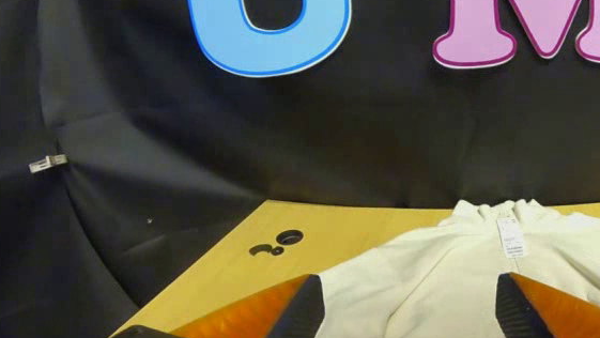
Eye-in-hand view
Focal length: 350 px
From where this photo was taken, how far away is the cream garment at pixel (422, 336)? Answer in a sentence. The cream garment at pixel (422, 336) is at a depth of 34.6 cm.
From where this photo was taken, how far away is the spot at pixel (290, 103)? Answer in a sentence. The spot at pixel (290, 103) is at a depth of 57.6 cm.
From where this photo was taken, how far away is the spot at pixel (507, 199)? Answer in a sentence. The spot at pixel (507, 199) is at a depth of 54.1 cm.
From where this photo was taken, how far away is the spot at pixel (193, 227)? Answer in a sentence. The spot at pixel (193, 227) is at a depth of 83.6 cm.
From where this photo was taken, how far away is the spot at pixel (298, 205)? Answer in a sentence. The spot at pixel (298, 205) is at a depth of 76.9 cm.
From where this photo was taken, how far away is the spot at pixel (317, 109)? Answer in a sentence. The spot at pixel (317, 109) is at a depth of 56.5 cm.
